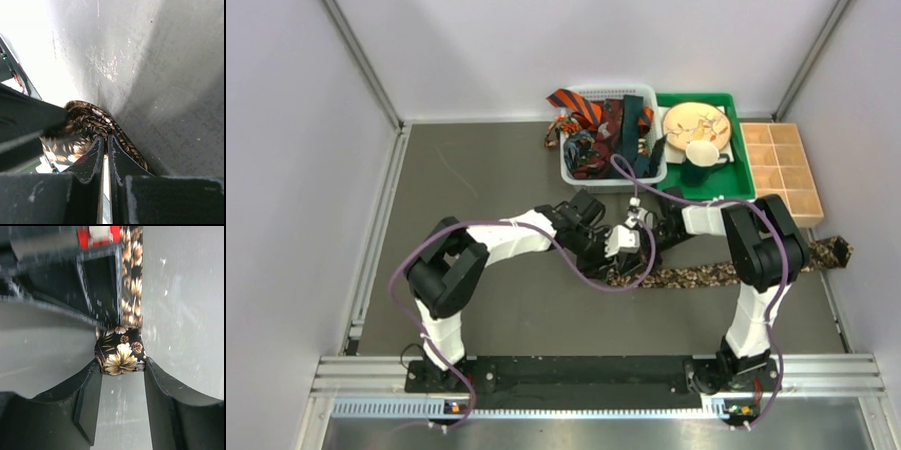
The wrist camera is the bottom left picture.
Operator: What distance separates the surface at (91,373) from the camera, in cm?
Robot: ~10.7 cm
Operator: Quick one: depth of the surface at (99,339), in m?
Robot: ~0.150 m
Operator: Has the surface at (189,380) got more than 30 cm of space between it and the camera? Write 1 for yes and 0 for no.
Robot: 0
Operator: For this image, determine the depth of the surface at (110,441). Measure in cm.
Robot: ~19.1 cm
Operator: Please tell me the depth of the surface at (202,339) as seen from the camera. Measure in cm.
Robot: ~18.3 cm
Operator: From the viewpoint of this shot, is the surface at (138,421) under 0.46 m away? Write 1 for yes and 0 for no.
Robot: 1
